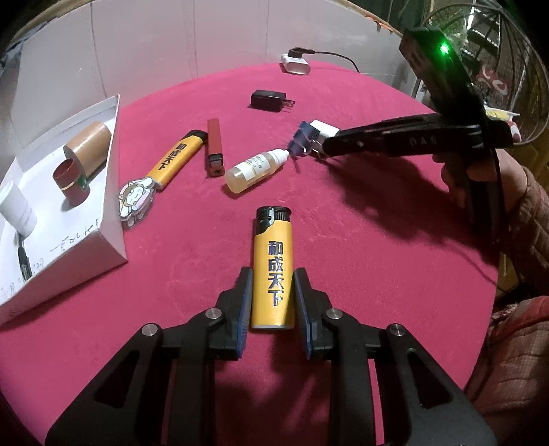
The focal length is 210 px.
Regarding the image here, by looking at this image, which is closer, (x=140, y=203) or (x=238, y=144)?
(x=140, y=203)

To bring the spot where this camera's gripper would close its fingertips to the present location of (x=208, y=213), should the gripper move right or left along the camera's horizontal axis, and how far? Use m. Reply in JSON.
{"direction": "left", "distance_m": 0.047}

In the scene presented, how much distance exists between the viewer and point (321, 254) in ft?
0.457

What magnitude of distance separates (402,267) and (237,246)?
12.2cm

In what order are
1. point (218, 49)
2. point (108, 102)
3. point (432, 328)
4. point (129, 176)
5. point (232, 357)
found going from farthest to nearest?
1. point (218, 49)
2. point (108, 102)
3. point (129, 176)
4. point (432, 328)
5. point (232, 357)

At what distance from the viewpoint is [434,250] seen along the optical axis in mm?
145

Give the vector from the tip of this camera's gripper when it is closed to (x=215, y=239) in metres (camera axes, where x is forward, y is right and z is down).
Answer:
(0.010, -0.038, -0.025)

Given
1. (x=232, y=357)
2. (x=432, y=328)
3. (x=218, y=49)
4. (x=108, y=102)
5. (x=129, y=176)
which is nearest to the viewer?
(x=232, y=357)

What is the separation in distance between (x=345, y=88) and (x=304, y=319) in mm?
447

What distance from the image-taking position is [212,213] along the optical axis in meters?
0.153

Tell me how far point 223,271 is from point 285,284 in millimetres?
41

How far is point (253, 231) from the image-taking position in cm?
14.6

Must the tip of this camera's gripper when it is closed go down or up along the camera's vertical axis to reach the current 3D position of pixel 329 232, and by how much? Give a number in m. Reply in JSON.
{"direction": "up", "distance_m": 0.029}

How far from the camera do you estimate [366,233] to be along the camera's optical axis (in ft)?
0.496

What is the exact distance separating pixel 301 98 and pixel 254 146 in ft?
0.537

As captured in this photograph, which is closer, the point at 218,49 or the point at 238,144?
the point at 238,144

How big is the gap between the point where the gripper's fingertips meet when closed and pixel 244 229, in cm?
4.0

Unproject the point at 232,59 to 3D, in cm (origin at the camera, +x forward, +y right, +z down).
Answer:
(36.7, -9.0, -37.5)

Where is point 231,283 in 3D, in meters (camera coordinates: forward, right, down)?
(0.124, -0.025, 0.036)

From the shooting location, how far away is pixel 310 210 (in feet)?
0.526

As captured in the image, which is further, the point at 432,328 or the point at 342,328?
the point at 432,328

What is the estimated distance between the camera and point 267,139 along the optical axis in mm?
213

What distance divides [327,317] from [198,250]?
94 millimetres

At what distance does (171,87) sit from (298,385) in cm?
47.4

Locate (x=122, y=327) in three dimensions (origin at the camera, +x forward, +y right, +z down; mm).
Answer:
(97, -94, 64)

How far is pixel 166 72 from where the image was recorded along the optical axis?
0.967 feet

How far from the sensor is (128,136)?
21.6 centimetres
